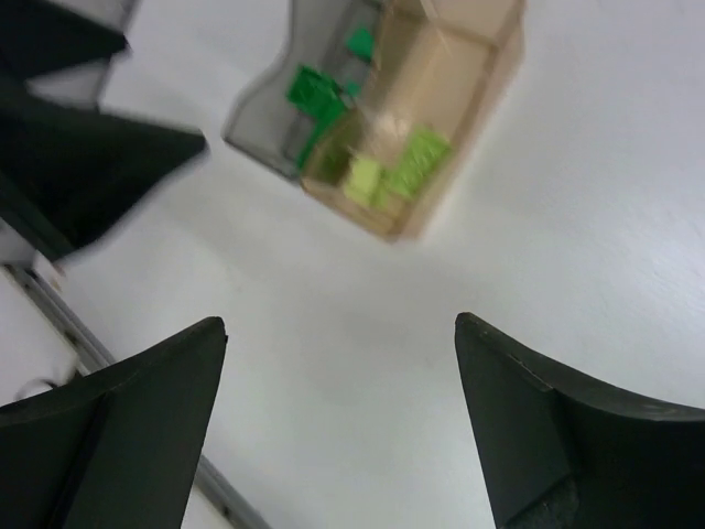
Do you think pixel 313,366 or pixel 99,279 is closer to the camera? Answer in a sentence. -> Pixel 313,366 is nearer the lens.
Do you think pixel 53,115 or pixel 274,142 is closer to the camera? Answer in a sentence. -> Pixel 53,115 is nearer the lens.
Do you think pixel 382,391 or pixel 229,503 is closer to the camera? Answer in a sentence. -> Pixel 382,391 is nearer the lens.
